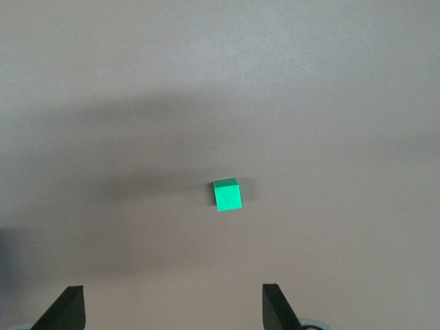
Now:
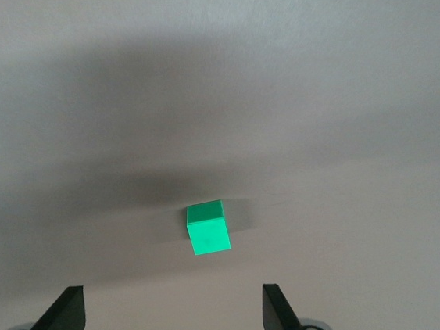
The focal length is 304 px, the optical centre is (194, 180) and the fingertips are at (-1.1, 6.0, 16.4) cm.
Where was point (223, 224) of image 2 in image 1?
[238, 190]
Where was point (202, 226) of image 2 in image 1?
[224, 190]
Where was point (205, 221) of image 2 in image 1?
[226, 187]
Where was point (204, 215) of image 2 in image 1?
[225, 183]
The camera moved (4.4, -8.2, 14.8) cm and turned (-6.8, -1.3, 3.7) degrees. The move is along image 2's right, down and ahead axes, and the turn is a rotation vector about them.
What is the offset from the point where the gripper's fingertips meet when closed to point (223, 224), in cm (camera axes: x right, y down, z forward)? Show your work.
In image 1: (238, 190)
Lens distortion: small
Without the rotation = (238, 190) rotated by (6.8, 1.3, -3.7) degrees = (245, 151)
Parallax in y = 151 − 224 = -73 px
Pixels from centre = 151 − 180 = -29 px
Depth = (focal length × move down − pixels from centre × move ahead) ÷ parallax = (304 × (-8.2) − (-29) × 14.8) ÷ (-73) = (-2492.8 − (-429.2)) ÷ (-73) = -2063.6 ÷ (-73) = 28.3 cm
Right of the camera = (x − centre x) × depth ÷ focal length = (223 − 194) × 28.3 ÷ 304 = 2.7 cm
Down from the camera = (y − centre y) × depth ÷ focal length = (224 − 180) × 28.3 ÷ 304 = 4.1 cm
Offset = (right, down, depth) − fingertips = (2.7, 4.1, 28.3) − (-1.1, 6.0, 16.4) = (3.8, -1.9, 11.9) cm
Would the fingertips close on that exact spot? no
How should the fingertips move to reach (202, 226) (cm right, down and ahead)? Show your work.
In image 1: (224, 190)
Lens distortion: small
Without the rotation = (224, 190) rotated by (6.8, 1.3, -3.7) degrees = (231, 152)
Parallax in y = 152 − 226 = -74 px
Pixels from centre = 152 − 180 = -28 px
Depth = (focal length × move down − pixels from centre × move ahead) ÷ parallax = (304 × (-8.2) − (-28) × 14.8) ÷ (-74) = (-2492.8 − (-414.4)) ÷ (-74) = -2078.4 ÷ (-74) = 28.1 cm
Right of the camera = (x − centre x) × depth ÷ focal length = (202 − 194) × 28.1 ÷ 304 = 0.7 cm
Down from the camera = (y − centre y) × depth ÷ focal length = (226 − 180) × 28.1 ÷ 304 = 4.3 cm
Offset = (right, down, depth) − fingertips = (0.7, 4.3, 28.1) − (-1.1, 6.0, 16.4) = (1.8, -1.7, 11.7) cm
Would the fingertips close on that exact spot? no
